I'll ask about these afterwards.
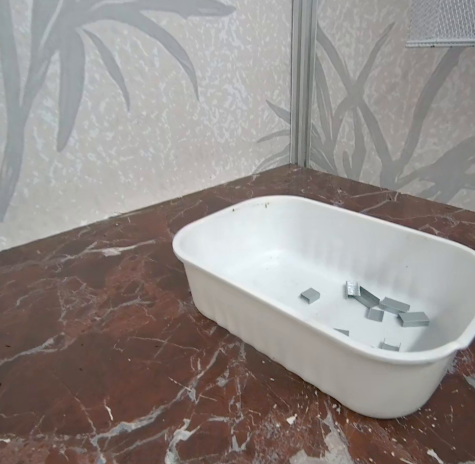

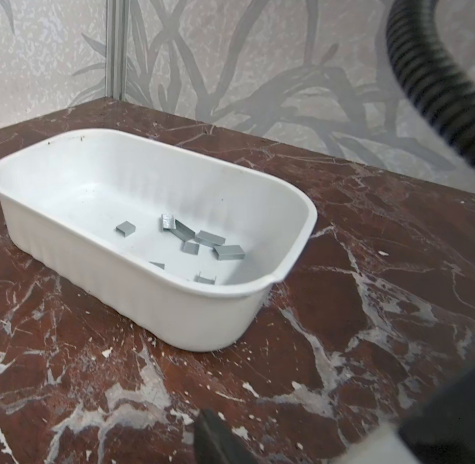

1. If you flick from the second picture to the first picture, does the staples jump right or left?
Right.
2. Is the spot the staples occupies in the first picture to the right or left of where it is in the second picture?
Right.
